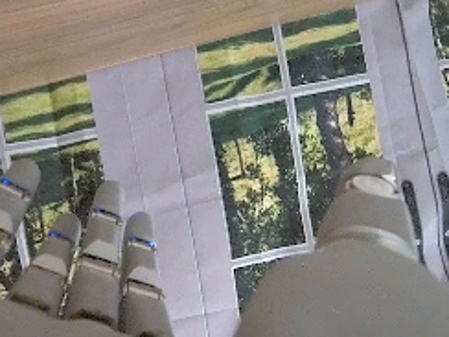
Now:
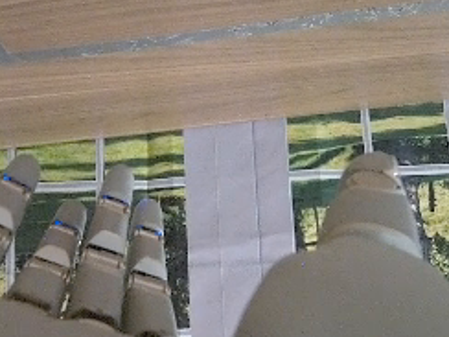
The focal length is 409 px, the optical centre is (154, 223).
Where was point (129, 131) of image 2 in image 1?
[26, 85]
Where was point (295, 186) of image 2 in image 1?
[213, 120]
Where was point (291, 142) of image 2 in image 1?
[204, 73]
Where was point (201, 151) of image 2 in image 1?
[109, 97]
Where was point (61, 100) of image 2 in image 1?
out of view
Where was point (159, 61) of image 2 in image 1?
[19, 1]
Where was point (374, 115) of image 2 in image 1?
[287, 30]
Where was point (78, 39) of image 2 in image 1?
out of view
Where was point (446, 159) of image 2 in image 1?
[361, 68]
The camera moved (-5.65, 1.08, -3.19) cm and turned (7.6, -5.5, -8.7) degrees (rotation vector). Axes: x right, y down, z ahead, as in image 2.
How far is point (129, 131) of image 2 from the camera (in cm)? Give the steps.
Same point in image 1: (26, 85)
Lens distortion: small, but non-square pixels can throw off triangulation
Depth by eye ≈ 57.8 cm
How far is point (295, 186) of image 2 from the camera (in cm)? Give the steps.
Same point in image 1: (213, 120)
Lens distortion: small, but non-square pixels can throw off triangulation
Depth by eye ≈ 58.8 cm
